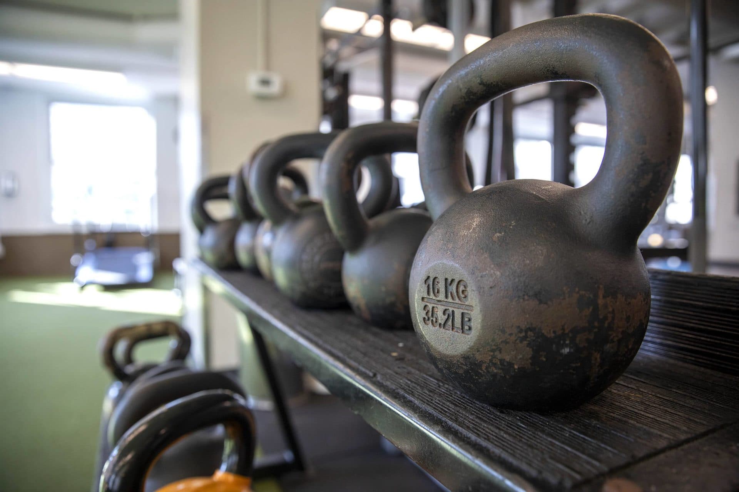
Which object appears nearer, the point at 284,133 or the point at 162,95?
the point at 284,133

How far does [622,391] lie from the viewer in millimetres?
423

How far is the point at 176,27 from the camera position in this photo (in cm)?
547

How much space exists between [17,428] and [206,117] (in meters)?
1.70

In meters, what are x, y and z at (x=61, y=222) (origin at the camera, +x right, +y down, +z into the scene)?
(-5.19, -0.40, 8.44)

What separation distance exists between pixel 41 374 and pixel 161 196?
599 centimetres

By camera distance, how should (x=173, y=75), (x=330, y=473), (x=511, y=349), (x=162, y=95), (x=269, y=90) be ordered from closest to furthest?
1. (x=511, y=349)
2. (x=330, y=473)
3. (x=269, y=90)
4. (x=173, y=75)
5. (x=162, y=95)

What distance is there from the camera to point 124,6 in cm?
527

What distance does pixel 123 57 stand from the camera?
6.36 m

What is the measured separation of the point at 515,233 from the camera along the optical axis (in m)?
0.36

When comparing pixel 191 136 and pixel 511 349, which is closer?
pixel 511 349

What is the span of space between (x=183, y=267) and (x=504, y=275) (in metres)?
3.67

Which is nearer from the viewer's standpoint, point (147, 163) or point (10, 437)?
point (10, 437)

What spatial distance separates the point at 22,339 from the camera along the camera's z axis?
3939mm

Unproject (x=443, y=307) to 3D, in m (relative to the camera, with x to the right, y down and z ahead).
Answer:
(0.06, 0.05, 0.39)

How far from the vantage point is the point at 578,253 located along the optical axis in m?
0.35

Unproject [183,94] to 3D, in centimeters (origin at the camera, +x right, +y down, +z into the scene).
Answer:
(-135, -110, 363)

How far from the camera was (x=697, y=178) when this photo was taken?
35.8 inches

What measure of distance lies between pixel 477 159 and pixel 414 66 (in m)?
3.88

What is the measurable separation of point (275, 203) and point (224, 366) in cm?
216

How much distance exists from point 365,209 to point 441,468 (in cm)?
62

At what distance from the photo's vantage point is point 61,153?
8.37m

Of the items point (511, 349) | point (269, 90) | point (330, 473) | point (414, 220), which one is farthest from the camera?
point (269, 90)
